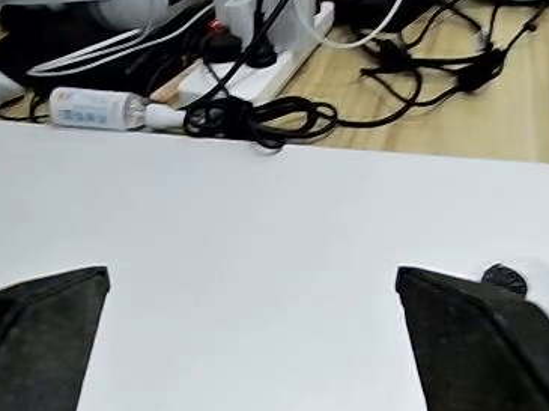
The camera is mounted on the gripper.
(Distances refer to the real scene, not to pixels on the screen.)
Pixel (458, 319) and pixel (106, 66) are 51.6 centimeters apart.
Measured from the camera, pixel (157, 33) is 53.6 centimeters away.
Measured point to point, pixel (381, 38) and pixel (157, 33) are 25.8 centimeters apart.
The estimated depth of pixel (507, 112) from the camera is 42.5 centimeters.
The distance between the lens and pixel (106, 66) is 51.2 centimeters.
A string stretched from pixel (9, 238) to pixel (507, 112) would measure 43.5 centimeters.
